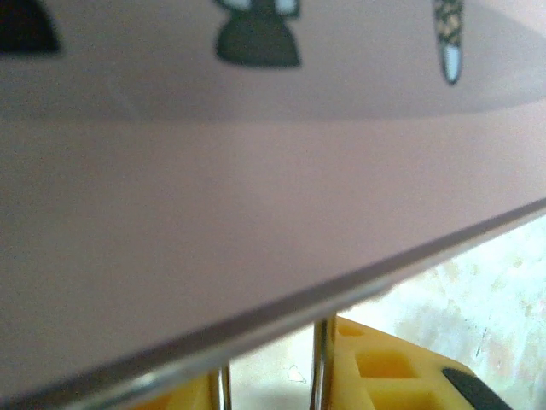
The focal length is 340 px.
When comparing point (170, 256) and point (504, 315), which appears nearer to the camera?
point (170, 256)

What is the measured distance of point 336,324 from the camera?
0.271ft

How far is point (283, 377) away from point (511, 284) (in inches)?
8.42

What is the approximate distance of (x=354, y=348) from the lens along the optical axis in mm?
71

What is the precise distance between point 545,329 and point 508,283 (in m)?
0.101

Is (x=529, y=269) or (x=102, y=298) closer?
(x=102, y=298)

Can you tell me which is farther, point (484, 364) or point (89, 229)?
point (484, 364)

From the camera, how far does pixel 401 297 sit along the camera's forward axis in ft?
0.575

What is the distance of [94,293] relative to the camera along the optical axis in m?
0.045

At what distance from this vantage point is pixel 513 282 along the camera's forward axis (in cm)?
25.4

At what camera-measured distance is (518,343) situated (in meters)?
0.268

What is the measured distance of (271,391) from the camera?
13.3cm

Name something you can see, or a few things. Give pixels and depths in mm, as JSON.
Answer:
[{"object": "shackle", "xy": [321, 363], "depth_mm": 85}]

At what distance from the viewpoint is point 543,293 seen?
0.956 feet

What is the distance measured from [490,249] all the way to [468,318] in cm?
4.9

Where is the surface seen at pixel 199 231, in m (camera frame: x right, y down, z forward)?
(-0.011, 0.004, 0.053)

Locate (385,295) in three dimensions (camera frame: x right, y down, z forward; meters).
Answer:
(0.059, 0.044, 0.168)

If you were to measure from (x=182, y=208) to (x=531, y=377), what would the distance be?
368mm
